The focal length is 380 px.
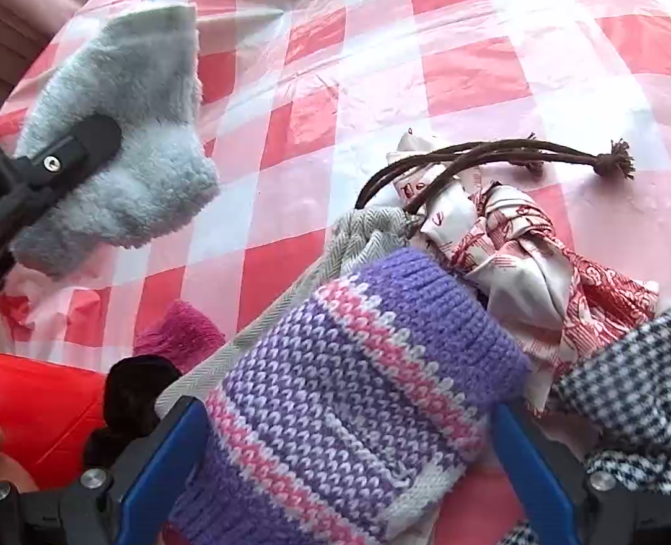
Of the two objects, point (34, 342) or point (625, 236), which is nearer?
point (625, 236)

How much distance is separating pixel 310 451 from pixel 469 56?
8.40 inches

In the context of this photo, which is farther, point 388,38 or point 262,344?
point 388,38

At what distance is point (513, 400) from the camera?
10.0 centimetres

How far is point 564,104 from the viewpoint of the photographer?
0.145 metres

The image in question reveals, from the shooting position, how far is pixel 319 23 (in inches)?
10.89

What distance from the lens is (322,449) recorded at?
0.327 feet

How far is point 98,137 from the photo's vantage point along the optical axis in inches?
4.35

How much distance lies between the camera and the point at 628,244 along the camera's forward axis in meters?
0.114

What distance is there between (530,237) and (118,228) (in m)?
0.142

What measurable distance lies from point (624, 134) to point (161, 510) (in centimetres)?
21.5

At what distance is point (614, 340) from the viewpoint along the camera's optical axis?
82 millimetres

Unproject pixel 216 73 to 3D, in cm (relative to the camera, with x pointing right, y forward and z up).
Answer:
(-11.4, 31.4, 19.0)

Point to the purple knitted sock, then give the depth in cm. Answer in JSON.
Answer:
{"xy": [344, 404], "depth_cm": 10.3}

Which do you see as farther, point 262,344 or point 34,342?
point 34,342

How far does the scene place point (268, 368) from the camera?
112 millimetres

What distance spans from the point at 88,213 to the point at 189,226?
0.149 m

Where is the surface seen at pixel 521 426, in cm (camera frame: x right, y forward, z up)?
(4.9, 8.6, -4.0)
